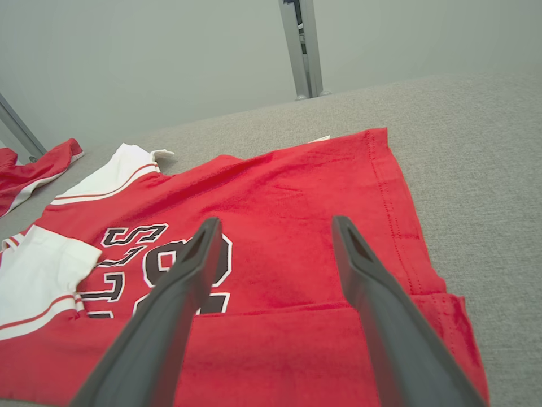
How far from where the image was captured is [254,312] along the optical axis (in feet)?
0.614

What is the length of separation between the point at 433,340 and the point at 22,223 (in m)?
0.484

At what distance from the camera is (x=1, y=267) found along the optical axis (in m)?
0.291

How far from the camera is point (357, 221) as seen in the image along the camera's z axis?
21.9cm

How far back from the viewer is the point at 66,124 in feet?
3.137

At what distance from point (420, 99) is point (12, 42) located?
1112 mm

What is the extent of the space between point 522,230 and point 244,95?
0.779 meters

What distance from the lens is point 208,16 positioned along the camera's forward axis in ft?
2.327

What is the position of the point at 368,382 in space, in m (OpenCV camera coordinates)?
(0.051, 0.094, 0.144)

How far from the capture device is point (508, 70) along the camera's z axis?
1.233 ft

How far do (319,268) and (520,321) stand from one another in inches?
4.65

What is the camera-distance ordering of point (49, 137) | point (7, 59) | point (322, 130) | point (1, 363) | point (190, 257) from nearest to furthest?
point (190, 257) → point (1, 363) → point (322, 130) → point (7, 59) → point (49, 137)

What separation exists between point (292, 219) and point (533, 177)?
7.73 inches

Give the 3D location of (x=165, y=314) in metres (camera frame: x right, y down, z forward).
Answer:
(-0.026, 0.027, 0.068)

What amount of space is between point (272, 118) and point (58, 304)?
33.7 centimetres

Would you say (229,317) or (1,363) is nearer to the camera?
(229,317)

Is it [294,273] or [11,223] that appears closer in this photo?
[294,273]

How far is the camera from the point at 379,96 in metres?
0.393

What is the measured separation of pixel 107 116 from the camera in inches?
36.33

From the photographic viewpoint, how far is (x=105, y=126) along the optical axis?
0.948m

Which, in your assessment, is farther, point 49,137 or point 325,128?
point 49,137

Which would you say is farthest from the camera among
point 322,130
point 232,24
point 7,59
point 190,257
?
point 7,59

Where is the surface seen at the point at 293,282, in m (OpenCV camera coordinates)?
(0.016, 0.055, 0.195)
